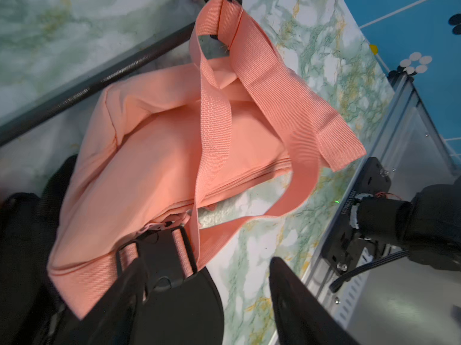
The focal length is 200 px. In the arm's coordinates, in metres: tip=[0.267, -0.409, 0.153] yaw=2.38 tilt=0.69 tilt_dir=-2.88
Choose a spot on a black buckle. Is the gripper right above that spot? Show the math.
Black buckle: at (155, 243)
Where the gripper would land: (163, 227)
Offset right in the image ≈ -0.009 m
Offset up in the image ≈ -0.010 m
Image right, in the arm's axes = (cos(yaw), sin(yaw)) = (cos(2.38), sin(2.38)) = (-0.724, 0.690)
Image up, in the arm's axes = (-sin(yaw), cos(yaw)) = (-0.690, -0.724)
Move = offset right × image right + offset up × image up = -0.009 × (-0.724, 0.690) + (-0.010) × (-0.690, -0.724) = (0.013, 0.001) m
Goal = tip + move = (0.267, -0.409) + (0.013, 0.001) = (0.280, -0.408) m
Distance to move = √(0.013² + 0.001²) = 0.013 m
Lined up (within 0.02 m)? 0.013 < 0.02, so yes
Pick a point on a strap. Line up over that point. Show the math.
Strap: at (276, 89)
Where the gripper would land: (163, 227)
Offset right in the image ≈ 0.099 m
Offset up in the image ≈ 0.119 m
Image right, in the arm's axes = (cos(yaw), sin(yaw)) = (cos(2.38), sin(2.38)) = (-0.724, 0.690)
Image up, in the arm's axes = (-sin(yaw), cos(yaw)) = (-0.690, -0.724)
Move = offset right × image right + offset up × image up = 0.099 × (-0.724, 0.690) + 0.119 × (-0.690, -0.724) = (-0.154, -0.018) m
Goal = tip + move = (0.267, -0.409) + (-0.154, -0.018) = (0.113, -0.427) m
Distance to move = √((-0.154)² + (-0.018)²) = 0.155 m
Lined up before the move (within 0.02 m)? 0.155 ≥ 0.02, so no
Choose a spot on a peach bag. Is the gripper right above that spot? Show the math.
Peach bag: at (155, 141)
Where the gripper would land: (163, 227)
Offset right in the image ≈ -0.008 m
Offset up in the image ≈ 0.072 m
Image right, in the arm's axes = (cos(yaw), sin(yaw)) = (cos(2.38), sin(2.38)) = (-0.724, 0.690)
Image up, in the arm's axes = (-sin(yaw), cos(yaw)) = (-0.690, -0.724)
Move = offset right × image right + offset up × image up = -0.008 × (-0.724, 0.690) + 0.072 × (-0.690, -0.724) = (-0.044, -0.058) m
Goal = tip + move = (0.267, -0.409) + (-0.044, -0.058) = (0.223, -0.467) m
Distance to move = √((-0.044)² + (-0.058)²) = 0.073 m
Lined up (within 0.02 m)? 0.073 ≥ 0.02, so no
